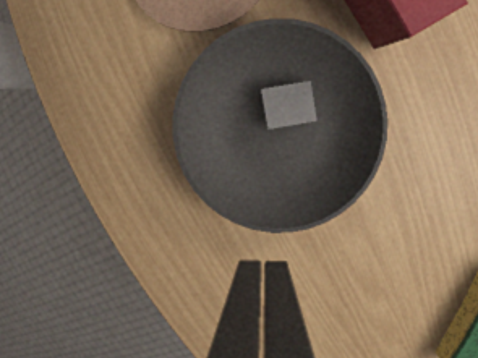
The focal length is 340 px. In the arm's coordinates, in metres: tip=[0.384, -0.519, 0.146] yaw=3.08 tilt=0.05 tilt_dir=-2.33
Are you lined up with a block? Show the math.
Block: pixel (289, 104)
Going straight down, the gripper lands at: (259, 179)
Error right in the picture ≈ 0.016 m
Error up in the picture ≈ 0.048 m
Picture right, in the arm's axes = (cos(yaw), sin(yaw)) = (cos(3.08), sin(3.08)) = (-0.998, 0.062)
Picture up, in the arm's axes = (-sin(yaw), cos(yaw)) = (-0.062, -0.998)
Move = error right × picture right + error up × picture up = 0.016 × (-0.998, 0.062) + 0.048 × (-0.062, -0.998) = (-0.019, -0.047) m
Goal = tip + move = (0.384, -0.519) + (-0.019, -0.047) = (0.365, -0.566) m
Length of the move = √((-0.019)² + (-0.047)²) = 0.051 m
Lined up (within 0.02 m)? 0.051 ≥ 0.02, so no
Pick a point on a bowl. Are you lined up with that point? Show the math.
Bowl: pixel (282, 159)
Going straight down, the gripper lands at: (259, 179)
Error right in the picture ≈ 0.014 m
Error up in the picture ≈ 0.013 m
Picture right, in the arm's axes = (cos(yaw), sin(yaw)) = (cos(3.08), sin(3.08)) = (-0.998, 0.062)
Picture up, in the arm's axes = (-sin(yaw), cos(yaw)) = (-0.062, -0.998)
Move = error right × picture right + error up × picture up = 0.014 × (-0.998, 0.062) + 0.013 × (-0.062, -0.998) = (-0.015, -0.012) m
Goal = tip + move = (0.384, -0.519) + (-0.015, -0.012) = (0.369, -0.531) m
Length of the move = √((-0.015)² + (-0.012)²) = 0.019 m
Lined up (within 0.02 m)? 0.019 < 0.02, so yes
